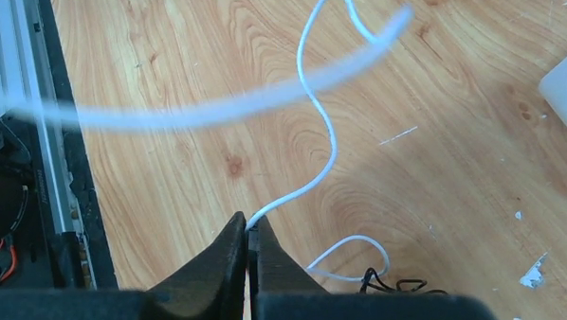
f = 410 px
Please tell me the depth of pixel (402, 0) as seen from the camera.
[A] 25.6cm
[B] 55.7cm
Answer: [A]
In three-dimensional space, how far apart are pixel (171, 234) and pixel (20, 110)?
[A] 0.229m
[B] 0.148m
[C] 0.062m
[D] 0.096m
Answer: [A]
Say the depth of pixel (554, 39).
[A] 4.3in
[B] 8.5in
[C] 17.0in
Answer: [B]
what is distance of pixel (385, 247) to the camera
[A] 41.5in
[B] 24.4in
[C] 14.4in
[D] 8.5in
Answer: [D]
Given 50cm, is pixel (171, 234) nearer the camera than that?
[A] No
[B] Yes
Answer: [B]
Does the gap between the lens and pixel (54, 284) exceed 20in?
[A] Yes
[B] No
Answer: [B]
